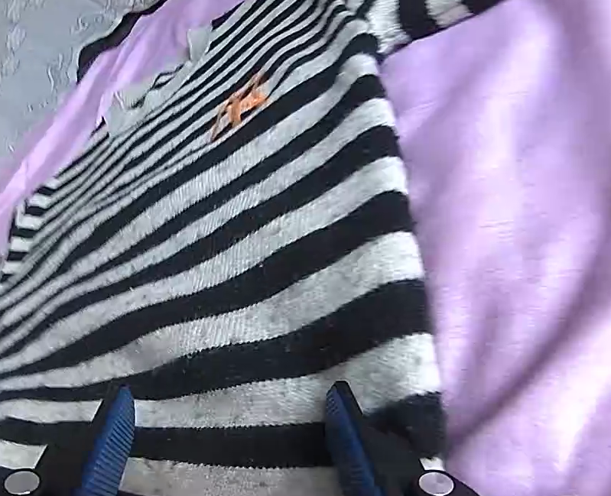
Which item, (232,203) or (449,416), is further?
(232,203)

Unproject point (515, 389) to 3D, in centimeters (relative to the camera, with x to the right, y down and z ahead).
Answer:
(5.0, 3.2, 9.9)

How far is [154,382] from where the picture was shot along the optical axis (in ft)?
0.582

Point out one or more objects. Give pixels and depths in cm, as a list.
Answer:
- sweater [229,244]: 19.2 cm

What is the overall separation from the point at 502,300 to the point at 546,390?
2.7cm

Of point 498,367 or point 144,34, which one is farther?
point 144,34

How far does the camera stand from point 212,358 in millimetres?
164

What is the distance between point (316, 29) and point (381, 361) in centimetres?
18.9

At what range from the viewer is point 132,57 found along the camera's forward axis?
51.9cm

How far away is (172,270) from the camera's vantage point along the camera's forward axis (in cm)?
21.1

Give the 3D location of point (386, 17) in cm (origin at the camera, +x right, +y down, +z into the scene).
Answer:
(4.0, -10.6, 19.8)

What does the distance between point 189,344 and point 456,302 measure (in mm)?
104

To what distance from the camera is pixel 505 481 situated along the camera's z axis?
87 mm

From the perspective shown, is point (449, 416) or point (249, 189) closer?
point (449, 416)

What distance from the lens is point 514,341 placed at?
10.5cm

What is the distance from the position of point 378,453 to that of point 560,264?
2.57 inches

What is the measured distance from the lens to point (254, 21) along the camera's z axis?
1.036ft

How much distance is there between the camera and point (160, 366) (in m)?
0.181
